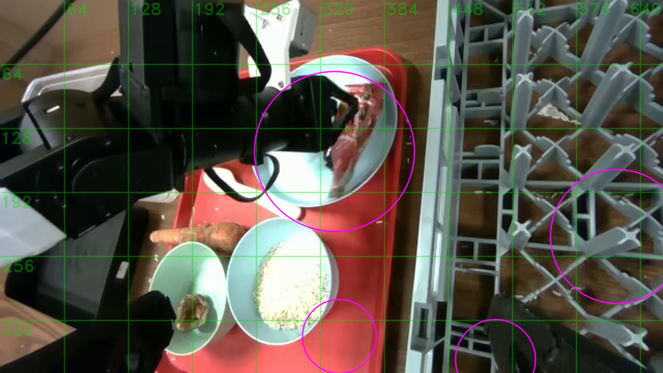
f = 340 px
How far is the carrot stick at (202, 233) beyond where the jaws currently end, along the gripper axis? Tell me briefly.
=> Approximately 266 mm.
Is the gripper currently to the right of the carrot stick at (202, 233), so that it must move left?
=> yes
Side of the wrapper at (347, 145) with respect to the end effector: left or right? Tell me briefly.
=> Hmm, right.
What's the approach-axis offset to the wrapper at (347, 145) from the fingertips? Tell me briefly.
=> Around 268 mm to go.
